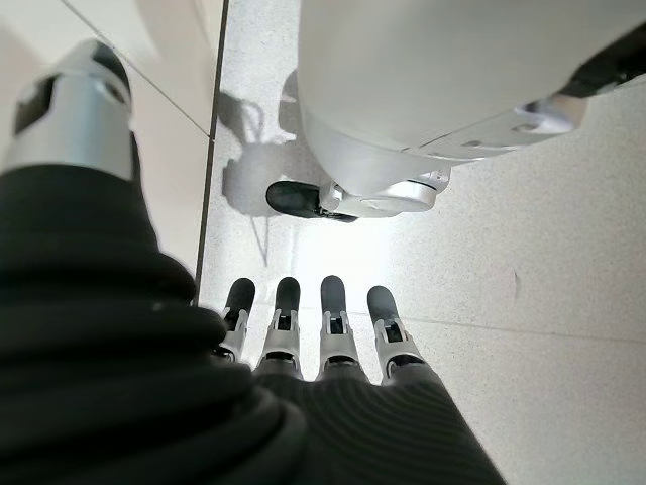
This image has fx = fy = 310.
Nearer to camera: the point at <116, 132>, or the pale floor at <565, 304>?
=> the point at <116, 132>
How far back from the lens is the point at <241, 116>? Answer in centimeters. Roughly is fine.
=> 61 centimeters
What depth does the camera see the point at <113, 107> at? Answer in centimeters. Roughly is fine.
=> 8 centimeters
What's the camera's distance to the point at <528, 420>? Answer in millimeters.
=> 639 millimeters
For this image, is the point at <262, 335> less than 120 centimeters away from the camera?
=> yep
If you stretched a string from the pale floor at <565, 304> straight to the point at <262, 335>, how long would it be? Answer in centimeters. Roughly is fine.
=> 60 centimeters
